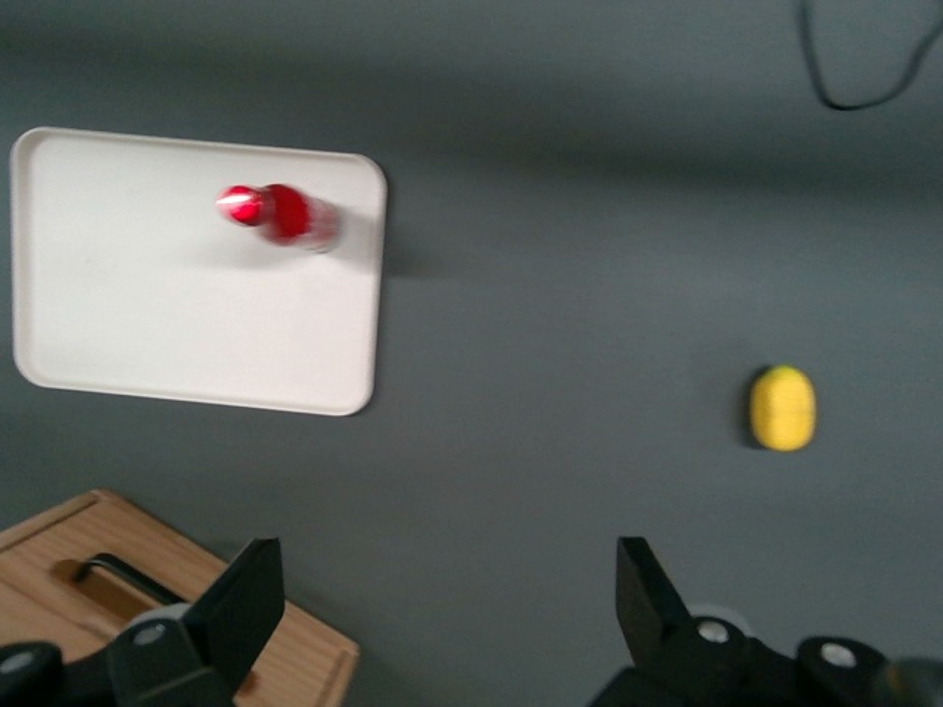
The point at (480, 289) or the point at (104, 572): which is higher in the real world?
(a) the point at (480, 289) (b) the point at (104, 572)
(b) the point at (104, 572)
